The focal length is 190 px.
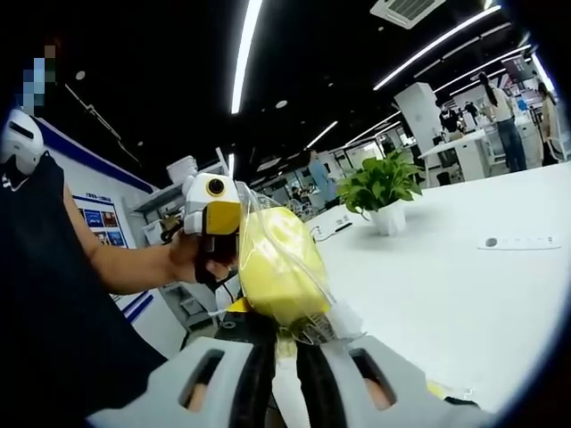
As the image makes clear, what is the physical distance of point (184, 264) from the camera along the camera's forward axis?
0.23 meters

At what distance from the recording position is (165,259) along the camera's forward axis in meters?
0.24

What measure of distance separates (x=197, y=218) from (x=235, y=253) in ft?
0.20

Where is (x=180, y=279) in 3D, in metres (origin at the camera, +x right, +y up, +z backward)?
(-0.163, -0.106, -0.241)

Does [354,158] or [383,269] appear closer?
[383,269]

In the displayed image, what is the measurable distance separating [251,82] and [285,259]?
9.811 ft

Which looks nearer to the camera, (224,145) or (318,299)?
(318,299)

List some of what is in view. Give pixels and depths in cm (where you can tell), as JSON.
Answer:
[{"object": "white table", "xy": [446, 267]}, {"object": "soft yellow silicone block", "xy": [275, 264], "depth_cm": 7.8}]

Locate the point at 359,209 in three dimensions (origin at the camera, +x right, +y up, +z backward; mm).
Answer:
(304, 6, -741)

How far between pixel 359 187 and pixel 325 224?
2.434ft

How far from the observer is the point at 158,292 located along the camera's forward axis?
1.88 meters

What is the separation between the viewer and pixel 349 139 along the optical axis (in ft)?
17.55

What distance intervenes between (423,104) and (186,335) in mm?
7104

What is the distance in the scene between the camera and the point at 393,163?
0.62 metres

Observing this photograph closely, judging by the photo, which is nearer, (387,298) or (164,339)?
(387,298)

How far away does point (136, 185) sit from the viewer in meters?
2.38

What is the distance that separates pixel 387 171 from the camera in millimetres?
615

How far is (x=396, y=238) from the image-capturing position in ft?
2.05
